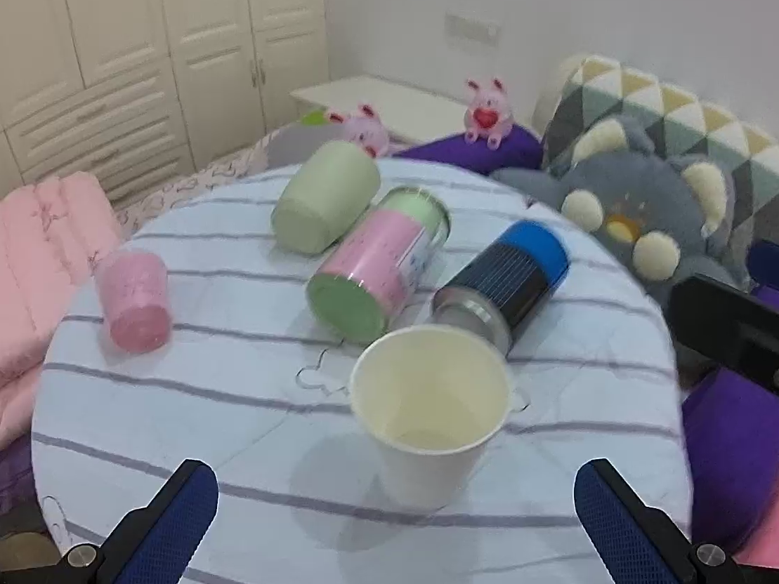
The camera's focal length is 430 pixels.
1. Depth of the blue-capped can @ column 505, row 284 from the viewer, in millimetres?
Roughly 281 millimetres.
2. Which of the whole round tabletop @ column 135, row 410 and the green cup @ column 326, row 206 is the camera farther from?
The green cup.
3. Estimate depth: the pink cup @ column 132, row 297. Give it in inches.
Roughly 11.4 inches.
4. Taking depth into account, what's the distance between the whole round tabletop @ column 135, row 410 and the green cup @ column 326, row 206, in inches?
Roughly 9.2 inches.
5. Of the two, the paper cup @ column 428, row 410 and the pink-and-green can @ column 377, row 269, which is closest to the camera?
The paper cup.
